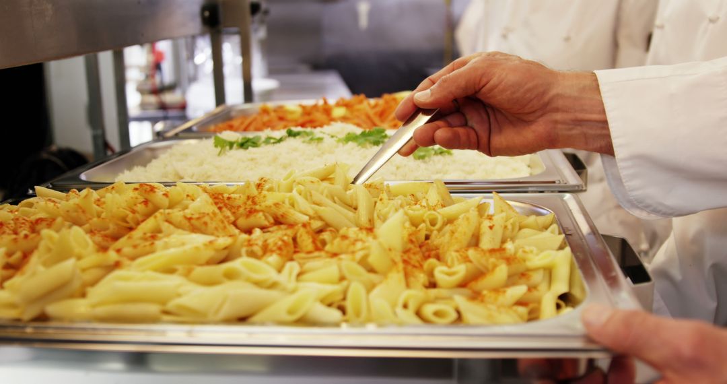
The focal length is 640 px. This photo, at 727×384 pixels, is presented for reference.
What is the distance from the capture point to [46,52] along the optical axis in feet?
3.94

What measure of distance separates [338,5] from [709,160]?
4.58 metres

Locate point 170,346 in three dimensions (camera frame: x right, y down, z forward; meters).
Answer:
(-0.22, 0.17, 0.71)

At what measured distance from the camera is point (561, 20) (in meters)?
2.74

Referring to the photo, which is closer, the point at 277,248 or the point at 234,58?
the point at 277,248

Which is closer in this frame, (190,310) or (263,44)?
(190,310)

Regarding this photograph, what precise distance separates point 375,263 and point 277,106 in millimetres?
1827

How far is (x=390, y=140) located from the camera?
129 centimetres

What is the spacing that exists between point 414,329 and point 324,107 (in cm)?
186

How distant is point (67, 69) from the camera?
11.3 feet

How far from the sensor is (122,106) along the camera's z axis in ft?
7.61

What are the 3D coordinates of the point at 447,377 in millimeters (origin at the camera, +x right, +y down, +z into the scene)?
(92, 203, 696)

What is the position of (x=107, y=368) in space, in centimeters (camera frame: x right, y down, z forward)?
(-29, 20, 72)

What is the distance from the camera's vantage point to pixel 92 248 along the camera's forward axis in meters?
0.90

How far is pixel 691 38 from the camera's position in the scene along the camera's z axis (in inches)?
71.5

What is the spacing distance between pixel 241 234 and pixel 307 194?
0.22m

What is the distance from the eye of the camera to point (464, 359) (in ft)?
2.27

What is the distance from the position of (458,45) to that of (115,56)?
345 centimetres

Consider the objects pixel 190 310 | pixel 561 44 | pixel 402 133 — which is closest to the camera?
pixel 190 310

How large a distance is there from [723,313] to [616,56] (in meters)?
1.54

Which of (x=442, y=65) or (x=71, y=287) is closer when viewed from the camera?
(x=71, y=287)

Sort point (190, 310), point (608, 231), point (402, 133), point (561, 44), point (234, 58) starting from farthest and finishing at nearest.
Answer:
1. point (234, 58)
2. point (561, 44)
3. point (608, 231)
4. point (402, 133)
5. point (190, 310)

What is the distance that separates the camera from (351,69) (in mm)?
5520
